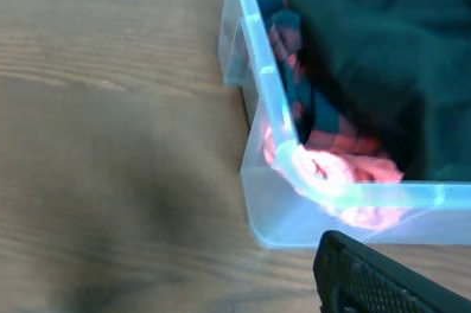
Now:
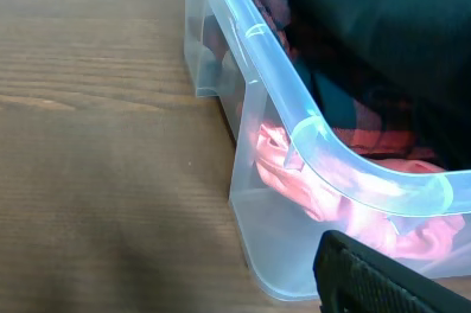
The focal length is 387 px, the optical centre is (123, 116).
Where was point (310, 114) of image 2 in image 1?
[289, 138]
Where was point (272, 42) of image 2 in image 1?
[274, 79]
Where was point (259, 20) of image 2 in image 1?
[269, 61]
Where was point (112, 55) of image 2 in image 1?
[157, 43]
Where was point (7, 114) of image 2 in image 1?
[73, 90]
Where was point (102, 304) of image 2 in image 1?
[142, 238]
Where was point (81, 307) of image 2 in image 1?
[127, 239]
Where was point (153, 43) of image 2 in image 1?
[193, 33]
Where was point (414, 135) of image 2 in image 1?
[379, 144]
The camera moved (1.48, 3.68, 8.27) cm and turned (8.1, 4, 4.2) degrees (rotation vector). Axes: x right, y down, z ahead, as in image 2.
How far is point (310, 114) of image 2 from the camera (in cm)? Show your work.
Match in image 1: (289, 138)
Lens distortion: small
Corrected for the turn = (289, 138) rotated by (-8.1, -4, -4.2) degrees = (263, 181)
Disparity in y = 181 - 114 = 67 px
Pixels from centre = 181 - 116 = 65 px
Depth = (focal length × move down - pixels from centre × move ahead) / disparity = (387 × 3.68 - 65 × 8.27) / 67 = (1424.16 - 537.55) / 67 = 886.61 / 67 = 13.2 cm
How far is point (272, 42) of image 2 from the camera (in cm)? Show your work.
Match in image 1: (274, 79)
Lens distortion: small
Corrected for the turn = (274, 79) rotated by (-8.1, -4, -4.2) degrees = (242, 124)
Disparity in y = 124 - 42 = 82 px
Pixels from centre = 124 - 116 = 8 px
Depth = (focal length × move down - pixels from centre × move ahead) / disparity = (387 × 3.68 - 8 × 8.27) / 82 = (1424.16 - 66.16) / 82 = 1358 / 82 = 16.6 cm
